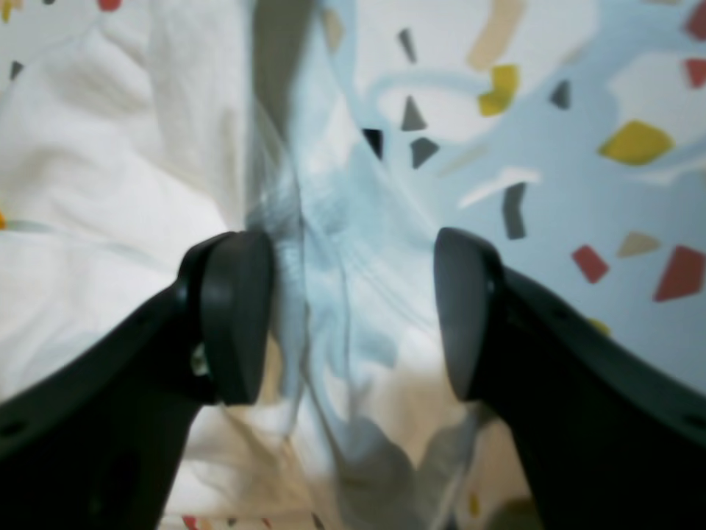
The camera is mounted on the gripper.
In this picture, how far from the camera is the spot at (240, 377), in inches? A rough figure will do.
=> around 3 inches
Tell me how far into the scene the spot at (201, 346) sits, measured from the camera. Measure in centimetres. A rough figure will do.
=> around 9 centimetres
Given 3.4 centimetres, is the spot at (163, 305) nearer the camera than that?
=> no
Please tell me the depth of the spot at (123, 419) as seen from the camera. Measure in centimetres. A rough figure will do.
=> around 7 centimetres
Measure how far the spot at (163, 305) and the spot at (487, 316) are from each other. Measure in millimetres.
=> around 66 millimetres
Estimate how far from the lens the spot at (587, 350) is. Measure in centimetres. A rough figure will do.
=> around 7 centimetres
